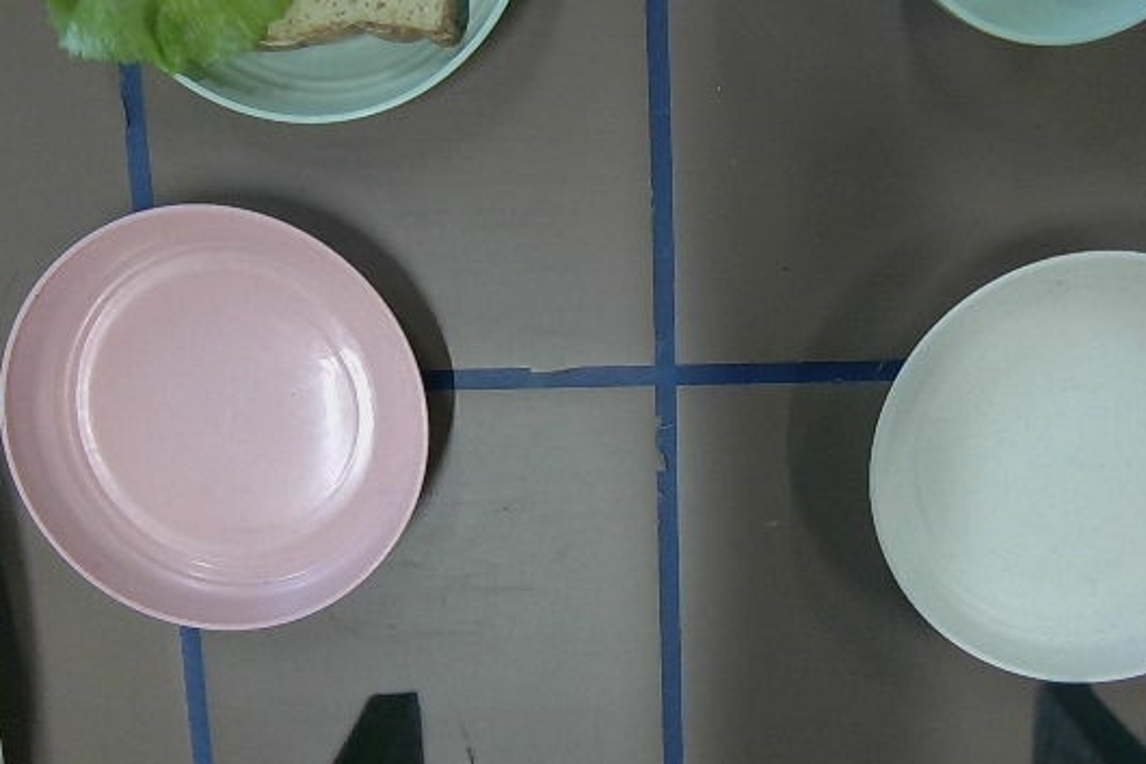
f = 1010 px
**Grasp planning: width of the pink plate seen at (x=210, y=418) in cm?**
About 20.4 cm.

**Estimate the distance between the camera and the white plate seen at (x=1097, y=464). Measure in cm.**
About 48.1 cm.

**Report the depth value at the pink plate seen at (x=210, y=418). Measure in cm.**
Somewhere near 49.4 cm.

